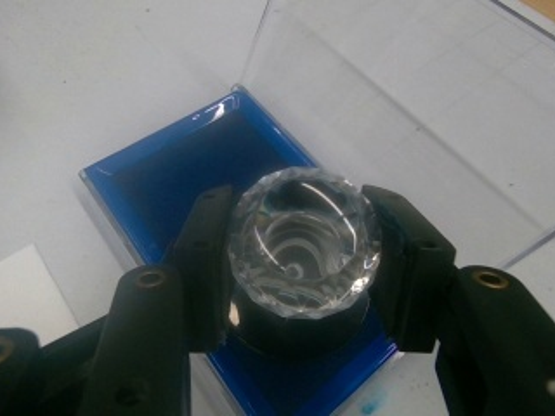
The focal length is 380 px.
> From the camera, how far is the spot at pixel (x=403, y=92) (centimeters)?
Roughly 21.8 cm.
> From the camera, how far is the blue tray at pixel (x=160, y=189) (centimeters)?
Roughly 15.7 cm.
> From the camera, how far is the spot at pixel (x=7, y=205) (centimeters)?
Roughly 16.3 cm.
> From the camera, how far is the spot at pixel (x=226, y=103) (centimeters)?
Roughly 18.2 cm.
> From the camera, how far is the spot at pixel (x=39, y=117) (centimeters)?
Roughly 18.7 cm.
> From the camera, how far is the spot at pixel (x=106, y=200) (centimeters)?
Roughly 15.2 cm.
